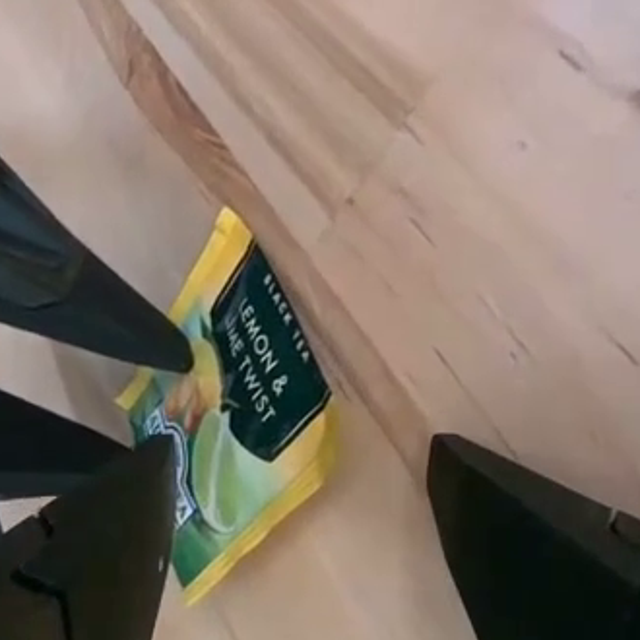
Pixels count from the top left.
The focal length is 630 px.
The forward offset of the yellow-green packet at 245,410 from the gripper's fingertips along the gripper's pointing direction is 1.1in.
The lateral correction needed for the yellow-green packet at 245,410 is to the left.
